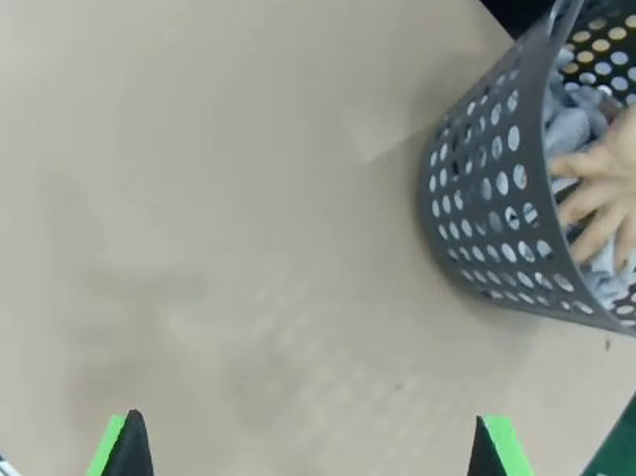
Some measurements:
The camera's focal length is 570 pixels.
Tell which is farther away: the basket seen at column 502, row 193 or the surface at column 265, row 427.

The surface at column 265, row 427, it's more distant.

